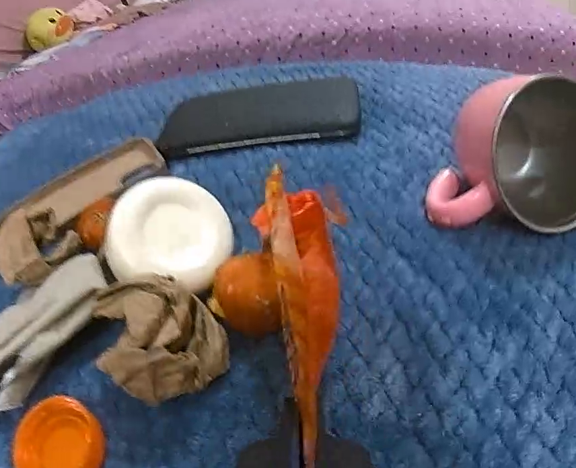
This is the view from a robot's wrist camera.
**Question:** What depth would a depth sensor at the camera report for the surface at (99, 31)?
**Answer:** 1.648 metres

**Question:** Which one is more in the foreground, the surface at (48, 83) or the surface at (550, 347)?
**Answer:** The surface at (550, 347)

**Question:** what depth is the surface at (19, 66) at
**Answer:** 1.369 metres

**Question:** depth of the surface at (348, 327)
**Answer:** 0.161 metres

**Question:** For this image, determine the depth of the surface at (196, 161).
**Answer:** 0.290 metres

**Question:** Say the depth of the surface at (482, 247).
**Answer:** 0.180 metres

